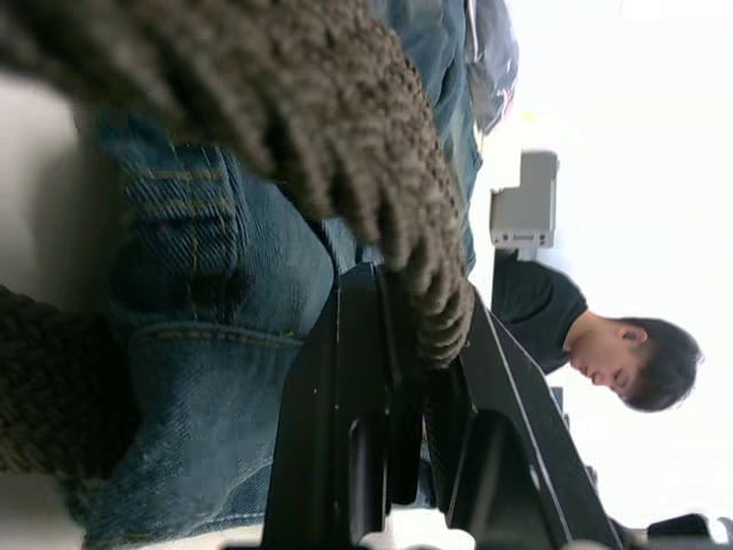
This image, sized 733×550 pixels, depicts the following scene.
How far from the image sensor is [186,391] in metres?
0.088

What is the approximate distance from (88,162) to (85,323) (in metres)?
0.037

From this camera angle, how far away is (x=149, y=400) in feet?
0.277

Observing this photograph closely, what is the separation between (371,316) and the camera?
0.070m

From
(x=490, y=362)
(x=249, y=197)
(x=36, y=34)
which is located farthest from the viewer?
(x=249, y=197)

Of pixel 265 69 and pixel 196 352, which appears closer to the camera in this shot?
pixel 265 69

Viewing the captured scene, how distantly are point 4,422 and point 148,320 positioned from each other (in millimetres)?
30

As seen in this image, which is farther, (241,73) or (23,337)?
(23,337)

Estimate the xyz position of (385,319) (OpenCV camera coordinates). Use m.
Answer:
(0.003, 0.007, 0.068)

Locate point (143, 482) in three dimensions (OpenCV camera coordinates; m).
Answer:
(-0.041, 0.039, 0.083)

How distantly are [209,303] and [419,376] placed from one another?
0.058 meters

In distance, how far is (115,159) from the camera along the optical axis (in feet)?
0.309

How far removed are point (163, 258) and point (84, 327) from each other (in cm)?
2.1

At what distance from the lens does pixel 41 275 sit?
0.090 metres

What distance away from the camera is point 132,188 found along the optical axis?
0.306 ft

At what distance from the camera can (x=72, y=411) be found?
0.286 ft

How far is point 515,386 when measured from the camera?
0.198ft

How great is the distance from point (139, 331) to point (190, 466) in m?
0.029

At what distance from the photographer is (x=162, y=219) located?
0.095 meters

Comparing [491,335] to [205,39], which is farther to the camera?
[491,335]

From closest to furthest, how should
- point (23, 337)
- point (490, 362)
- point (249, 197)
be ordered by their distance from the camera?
1. point (490, 362)
2. point (23, 337)
3. point (249, 197)

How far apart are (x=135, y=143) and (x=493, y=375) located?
0.278 feet

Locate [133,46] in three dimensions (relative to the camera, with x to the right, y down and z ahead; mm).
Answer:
(-20, -19, 38)
